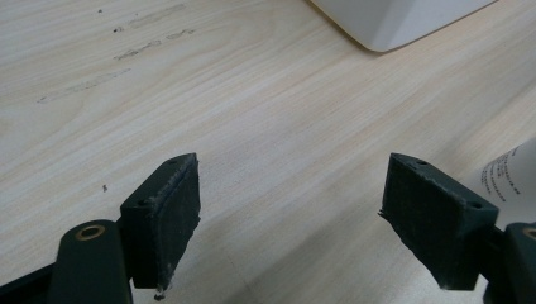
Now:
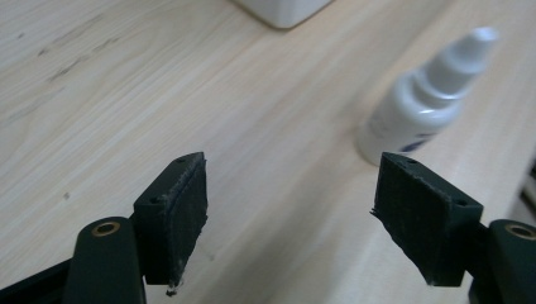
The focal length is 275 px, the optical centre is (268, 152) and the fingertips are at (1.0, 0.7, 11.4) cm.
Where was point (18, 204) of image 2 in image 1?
[51, 185]
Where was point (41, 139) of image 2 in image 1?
[93, 118]
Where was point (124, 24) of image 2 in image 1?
[204, 17]
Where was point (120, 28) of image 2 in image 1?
[199, 21]
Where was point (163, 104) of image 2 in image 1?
[231, 106]
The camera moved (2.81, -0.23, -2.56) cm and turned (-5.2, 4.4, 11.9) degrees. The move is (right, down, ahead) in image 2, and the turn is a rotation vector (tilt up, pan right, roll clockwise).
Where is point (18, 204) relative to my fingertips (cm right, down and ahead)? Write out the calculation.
Match in image 1: (51, 185)
Lens distortion: small, but the parallax is too slight for a reliable depth
Estimated depth ≈ 14.3 cm
Right of the camera = (x − centre x) × depth / focal length = (18 − 268) × 14.3 / 275 = -13.0 cm
Down from the camera = (y − centre y) × depth / focal length = (204 − 152) × 14.3 / 275 = 2.7 cm
Offset = (right, down, depth) − fingertips = (-13.0, 2.7, 14.3) − (1.0, 0.7, 11.4) = (-14.0, 2.0, 2.9) cm
Between the fingers? no
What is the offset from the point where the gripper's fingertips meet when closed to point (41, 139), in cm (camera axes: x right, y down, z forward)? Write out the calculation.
Match in image 1: (93, 118)
Lens distortion: small, but the parallax is too slight for a reliable depth
Estimated depth ≈ 15.8 cm
Right of the camera ≈ -13.2 cm
Down from the camera ≈ -0.7 cm
Offset = (right, down, depth) − fingertips = (-13.2, -0.7, 15.8) − (1.0, 0.7, 11.4) = (-14.2, -1.4, 4.4) cm
Between the fingers? no
